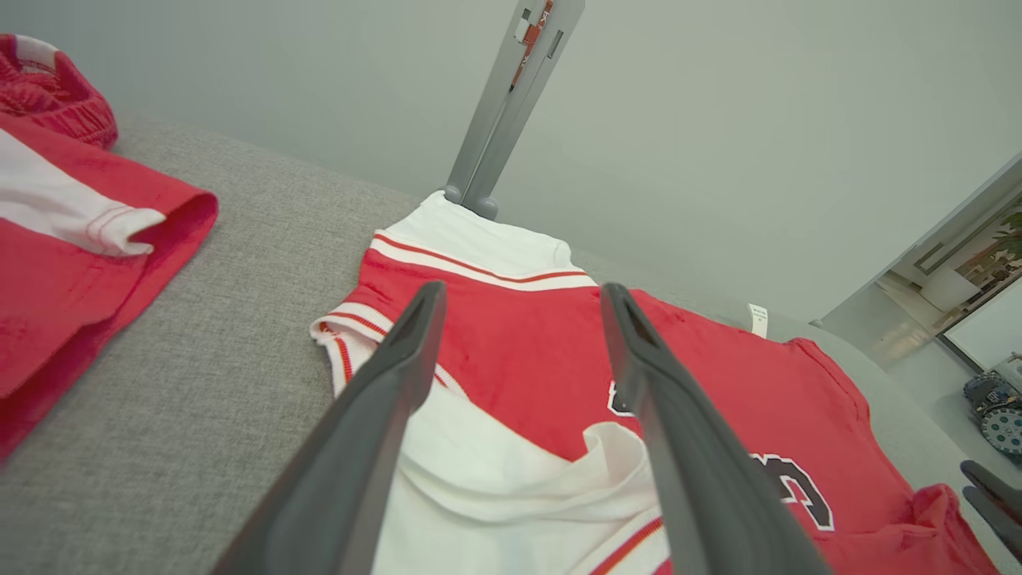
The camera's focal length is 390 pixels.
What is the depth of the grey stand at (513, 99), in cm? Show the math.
Physical span ≈ 7.2 cm
Endpoints: (484, 87), (532, 108)
Span in the image = √((532 − 484)² + (108 − 87)²) = 52 px
Distance = focal length × physical span ÷ span in the image = 390 × 7.2 ÷ 52 = 54.0 cm
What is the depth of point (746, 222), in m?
0.747
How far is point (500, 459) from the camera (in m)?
0.146
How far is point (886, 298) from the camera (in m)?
3.305
